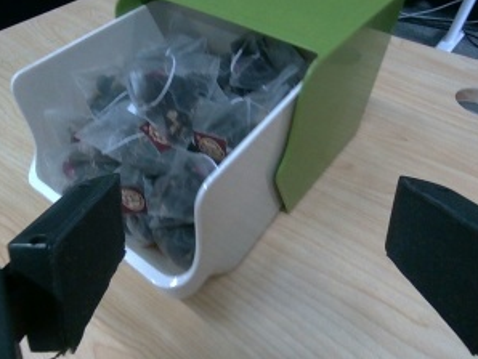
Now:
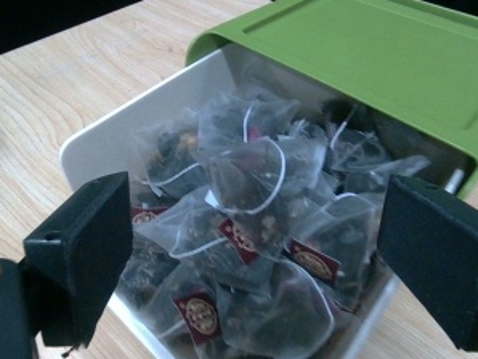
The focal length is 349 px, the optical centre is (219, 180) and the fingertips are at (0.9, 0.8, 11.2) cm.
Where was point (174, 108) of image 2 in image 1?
[109, 55]
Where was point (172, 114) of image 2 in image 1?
[108, 61]
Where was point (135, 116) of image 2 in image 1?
[75, 57]
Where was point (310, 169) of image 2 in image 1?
[207, 79]
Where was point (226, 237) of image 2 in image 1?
[144, 133]
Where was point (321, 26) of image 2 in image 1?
out of view
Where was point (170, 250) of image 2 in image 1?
[103, 149]
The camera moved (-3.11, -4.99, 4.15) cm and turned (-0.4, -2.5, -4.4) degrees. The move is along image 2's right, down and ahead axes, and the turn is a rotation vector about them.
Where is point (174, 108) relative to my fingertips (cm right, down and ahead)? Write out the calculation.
Match in image 1: (109, 55)
Lens distortion: small
Without the rotation = (109, 55) rotated by (0.4, 2.5, 4.4) degrees = (135, 46)
Shift in y = 46 - 108 = -62 px
Pixels from centre = 46 - 180 = -134 px
Depth = (focal length * move down - pixels from centre * move ahead) / shift = (349 * (-4.99) - (-134) * 4.15) / (-62) = (-1741.51 - (-556.1)) / (-62) = -1185.41 / (-62) = 19.1 cm
Right of the camera = (x - centre x) * depth / focal length = (174 - 219) * 19.1 / 349 = -2.5 cm
Down from the camera = (y - centre y) * depth / focal length = (108 - 180) * 19.1 / 349 = -3.9 cm
Offset = (right, down, depth) - fingertips = (-2.5, -3.9, 19.1) - (0.9, 0.8, 11.2) = (-3.4, -4.7, 7.9) cm
Would the fingertips close on that exact spot? no
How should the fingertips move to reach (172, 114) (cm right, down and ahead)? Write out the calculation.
Match in image 1: (108, 61)
Lens distortion: small
Without the rotation = (108, 61) rotated by (0.4, 2.5, 4.4) degrees = (134, 52)
Shift in y = 52 - 114 = -62 px
Pixels from centre = 52 - 180 = -128 px
Depth = (focal length * move down - pixels from centre * move ahead) / shift = (349 * (-4.99) - (-128) * 4.15) / (-62) = (-1741.51 - (-531.2)) / (-62) = -1210.31 / (-62) = 19.5 cm
Right of the camera = (x - centre x) * depth / focal length = (172 - 219) * 19.5 / 349 = -2.6 cm
Down from the camera = (y - centre y) * depth / focal length = (114 - 180) * 19.5 / 349 = -3.7 cm
Offset = (right, down, depth) - fingertips = (-2.6, -3.7, 19.5) - (0.9, 0.8, 11.2) = (-3.5, -4.5, 8.3) cm
Would the fingertips close on that exact spot? no
